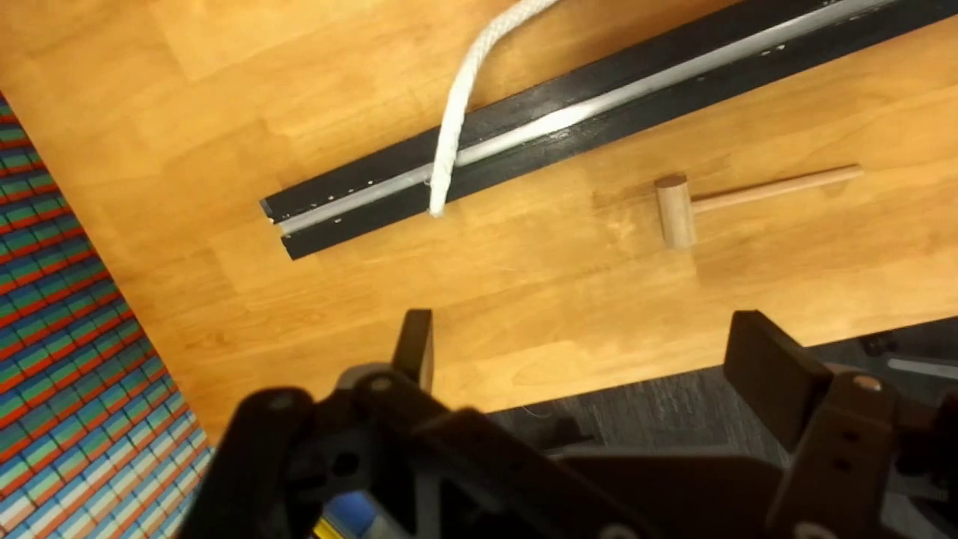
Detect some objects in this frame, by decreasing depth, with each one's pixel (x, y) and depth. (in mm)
- wooden mallet: [677, 209], 514 mm
- white rope: [451, 126], 472 mm
- black metal rail: [739, 22], 430 mm

